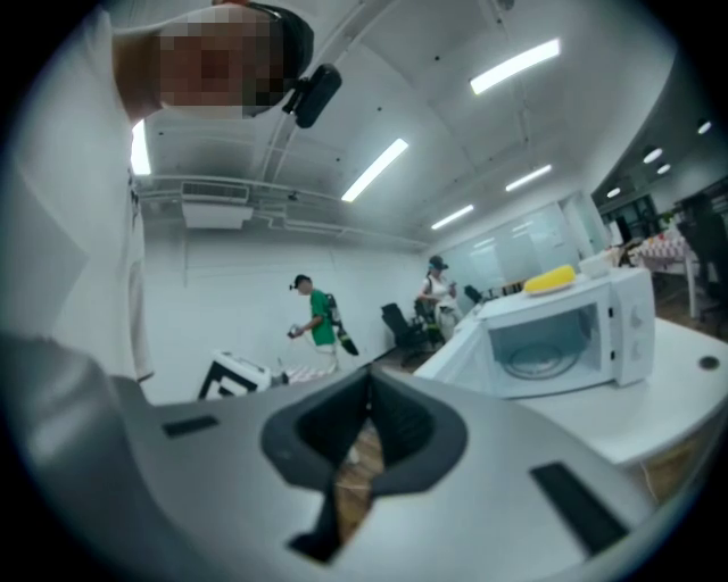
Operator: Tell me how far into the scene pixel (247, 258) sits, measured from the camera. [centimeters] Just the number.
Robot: 254.9
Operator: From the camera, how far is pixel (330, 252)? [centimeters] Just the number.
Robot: 362.9
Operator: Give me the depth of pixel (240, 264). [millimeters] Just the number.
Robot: 2454
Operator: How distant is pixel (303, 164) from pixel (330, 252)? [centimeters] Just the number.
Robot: 181.1
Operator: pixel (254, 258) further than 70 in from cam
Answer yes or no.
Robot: yes
